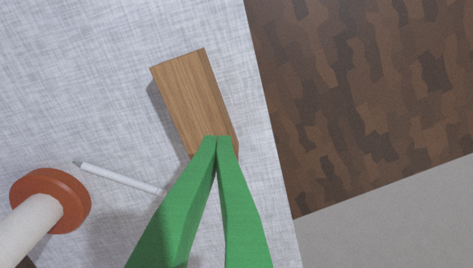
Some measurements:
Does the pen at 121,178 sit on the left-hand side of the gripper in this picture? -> yes
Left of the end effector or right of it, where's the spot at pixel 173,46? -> left
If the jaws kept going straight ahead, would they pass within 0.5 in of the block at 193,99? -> no
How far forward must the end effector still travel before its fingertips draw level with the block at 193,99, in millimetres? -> 58 mm
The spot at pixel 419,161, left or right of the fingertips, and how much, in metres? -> 0.230 m to the right
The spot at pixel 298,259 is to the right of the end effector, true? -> yes
